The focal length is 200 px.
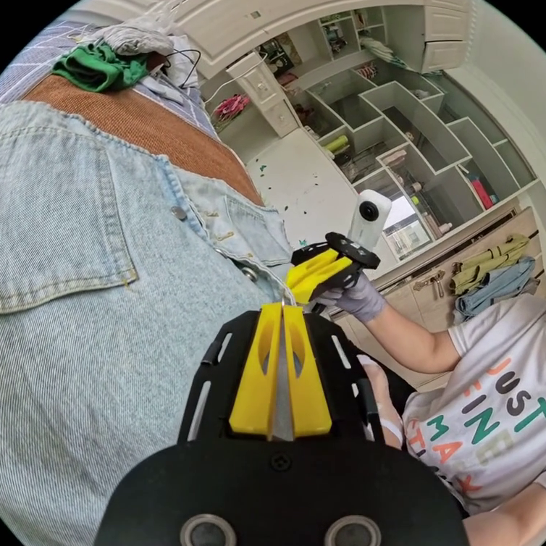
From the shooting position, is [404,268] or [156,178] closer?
[156,178]

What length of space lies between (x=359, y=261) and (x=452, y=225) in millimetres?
2069

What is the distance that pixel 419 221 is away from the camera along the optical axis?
152.8 cm

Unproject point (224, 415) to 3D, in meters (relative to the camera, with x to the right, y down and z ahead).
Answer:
(-0.017, 0.048, 0.058)

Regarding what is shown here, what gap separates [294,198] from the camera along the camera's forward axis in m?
1.915

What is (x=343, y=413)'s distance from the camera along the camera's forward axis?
57 millimetres

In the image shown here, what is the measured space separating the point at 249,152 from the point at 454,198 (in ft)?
7.119

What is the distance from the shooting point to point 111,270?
14.9 centimetres

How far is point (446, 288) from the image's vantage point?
1.360 metres

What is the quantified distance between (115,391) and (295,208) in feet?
6.463

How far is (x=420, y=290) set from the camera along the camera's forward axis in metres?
1.475

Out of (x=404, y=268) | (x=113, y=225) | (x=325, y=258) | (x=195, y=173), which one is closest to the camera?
(x=113, y=225)

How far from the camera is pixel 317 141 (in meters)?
1.834

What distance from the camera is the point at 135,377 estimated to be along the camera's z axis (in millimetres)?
120

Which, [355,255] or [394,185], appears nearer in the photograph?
[355,255]

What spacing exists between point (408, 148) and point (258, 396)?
2332 millimetres

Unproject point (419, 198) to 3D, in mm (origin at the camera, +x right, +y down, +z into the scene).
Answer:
(1327, -747, 1550)

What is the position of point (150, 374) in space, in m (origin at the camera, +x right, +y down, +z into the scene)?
(-0.098, 0.075, 0.131)

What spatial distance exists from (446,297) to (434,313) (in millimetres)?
177

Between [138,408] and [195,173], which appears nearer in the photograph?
[138,408]

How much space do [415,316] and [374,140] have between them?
1.925m

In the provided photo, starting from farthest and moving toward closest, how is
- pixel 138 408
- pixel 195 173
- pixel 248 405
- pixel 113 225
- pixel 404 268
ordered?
pixel 404 268 → pixel 195 173 → pixel 113 225 → pixel 138 408 → pixel 248 405

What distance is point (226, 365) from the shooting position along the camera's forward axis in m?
0.078
